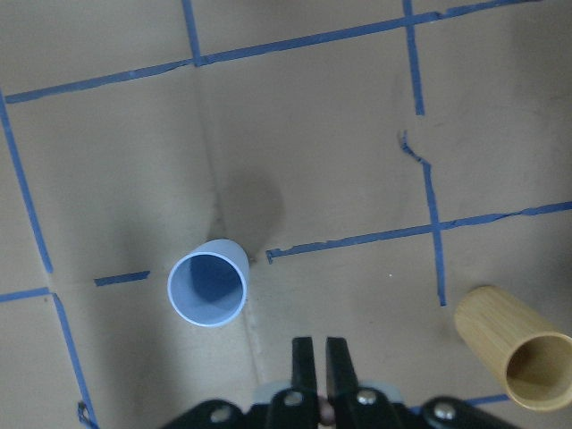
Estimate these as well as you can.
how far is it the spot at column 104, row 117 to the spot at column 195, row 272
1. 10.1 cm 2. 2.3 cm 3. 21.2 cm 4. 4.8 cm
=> 3
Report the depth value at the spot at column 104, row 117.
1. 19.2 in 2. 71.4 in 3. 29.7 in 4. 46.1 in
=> 1
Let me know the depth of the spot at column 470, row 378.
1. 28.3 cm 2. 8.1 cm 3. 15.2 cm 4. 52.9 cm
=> 4
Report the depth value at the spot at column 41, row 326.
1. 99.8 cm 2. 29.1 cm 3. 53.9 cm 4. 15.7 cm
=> 3
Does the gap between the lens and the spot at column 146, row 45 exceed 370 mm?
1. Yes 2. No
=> 1
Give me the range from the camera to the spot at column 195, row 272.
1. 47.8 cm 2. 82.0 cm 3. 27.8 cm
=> 1
